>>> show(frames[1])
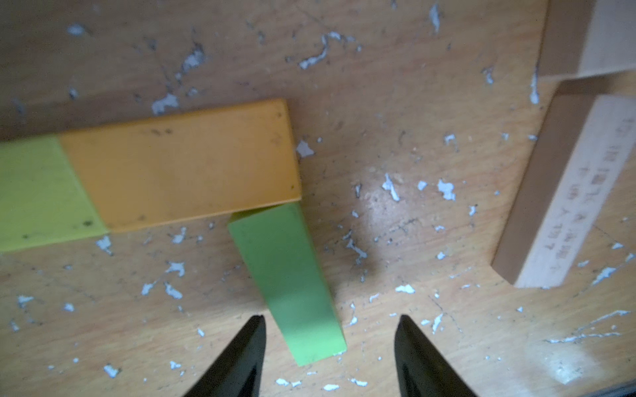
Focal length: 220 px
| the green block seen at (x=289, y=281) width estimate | 2.5cm |
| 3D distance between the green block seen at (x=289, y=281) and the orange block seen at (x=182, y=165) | 5.2cm |
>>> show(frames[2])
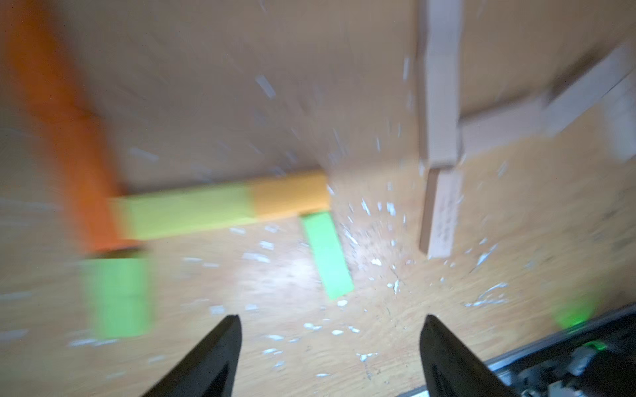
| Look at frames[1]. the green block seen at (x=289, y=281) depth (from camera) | 8.4cm |
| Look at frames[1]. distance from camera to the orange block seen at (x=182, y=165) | 6.6cm |
